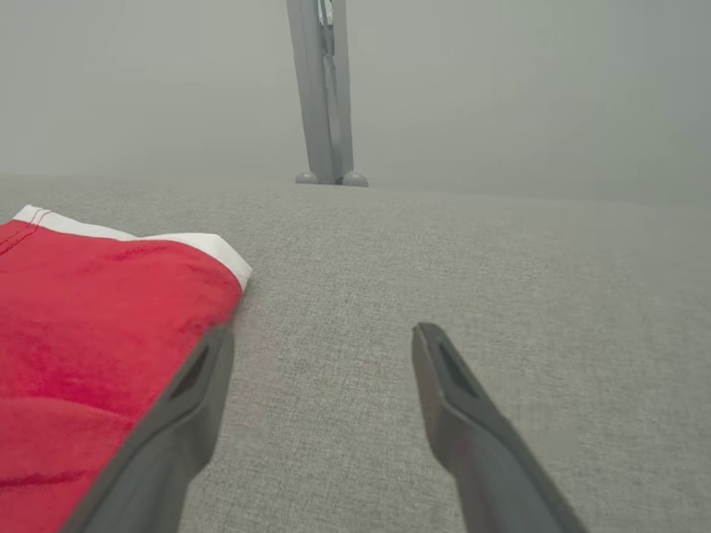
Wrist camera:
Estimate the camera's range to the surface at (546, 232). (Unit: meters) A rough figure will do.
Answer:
0.32 meters
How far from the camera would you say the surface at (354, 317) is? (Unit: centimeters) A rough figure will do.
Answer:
25 centimeters
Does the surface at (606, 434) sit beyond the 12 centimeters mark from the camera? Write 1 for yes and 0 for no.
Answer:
1
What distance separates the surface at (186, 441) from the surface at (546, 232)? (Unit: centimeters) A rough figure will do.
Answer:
30 centimeters
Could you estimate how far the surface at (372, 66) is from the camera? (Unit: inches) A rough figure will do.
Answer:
24 inches
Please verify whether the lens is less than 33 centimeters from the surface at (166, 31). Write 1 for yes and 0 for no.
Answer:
0
